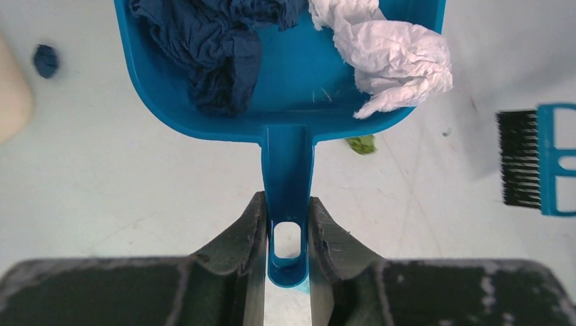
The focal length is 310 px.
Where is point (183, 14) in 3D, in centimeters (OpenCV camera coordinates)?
(-3.7, -5.2, 10.9)

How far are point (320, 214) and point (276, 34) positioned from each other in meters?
0.078

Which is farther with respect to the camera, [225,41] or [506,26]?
[506,26]

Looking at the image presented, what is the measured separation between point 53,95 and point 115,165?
10.6 cm

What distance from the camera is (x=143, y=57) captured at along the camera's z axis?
0.114m

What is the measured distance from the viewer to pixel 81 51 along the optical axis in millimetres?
350

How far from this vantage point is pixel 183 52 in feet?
0.379

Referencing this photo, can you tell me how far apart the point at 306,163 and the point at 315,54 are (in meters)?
0.048

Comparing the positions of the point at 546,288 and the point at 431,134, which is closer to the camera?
the point at 546,288

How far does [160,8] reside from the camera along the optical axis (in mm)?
107

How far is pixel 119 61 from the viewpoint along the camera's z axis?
1.151ft

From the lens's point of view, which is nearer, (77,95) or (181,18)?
(181,18)

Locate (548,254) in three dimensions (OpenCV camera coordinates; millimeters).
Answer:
(310, 109, 353)

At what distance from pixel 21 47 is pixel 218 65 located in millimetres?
366

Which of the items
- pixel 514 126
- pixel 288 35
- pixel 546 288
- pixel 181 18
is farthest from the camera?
pixel 514 126

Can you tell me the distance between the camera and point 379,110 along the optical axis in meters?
0.120

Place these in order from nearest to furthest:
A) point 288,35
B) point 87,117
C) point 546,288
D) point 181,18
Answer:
point 546,288 → point 181,18 → point 288,35 → point 87,117

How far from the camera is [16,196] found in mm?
350

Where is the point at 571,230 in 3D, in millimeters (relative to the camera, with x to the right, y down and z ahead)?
(338, 81, 353)

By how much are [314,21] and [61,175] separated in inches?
13.99

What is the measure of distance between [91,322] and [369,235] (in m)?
0.348

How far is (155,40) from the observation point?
112 millimetres

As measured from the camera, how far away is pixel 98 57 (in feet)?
1.150
